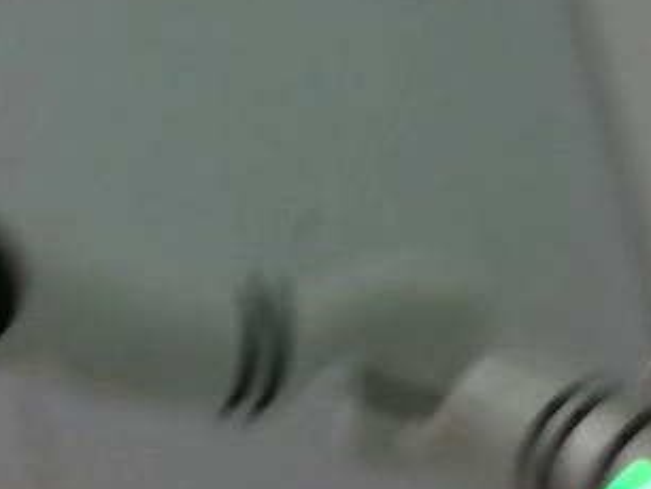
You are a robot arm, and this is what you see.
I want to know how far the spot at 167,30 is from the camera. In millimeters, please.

1525 mm

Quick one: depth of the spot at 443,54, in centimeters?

150.5 cm

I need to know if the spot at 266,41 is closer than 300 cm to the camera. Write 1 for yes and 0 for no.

1

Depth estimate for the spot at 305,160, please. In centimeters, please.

150.4 cm

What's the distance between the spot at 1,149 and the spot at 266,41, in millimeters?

340 mm

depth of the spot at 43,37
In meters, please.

1.529 m

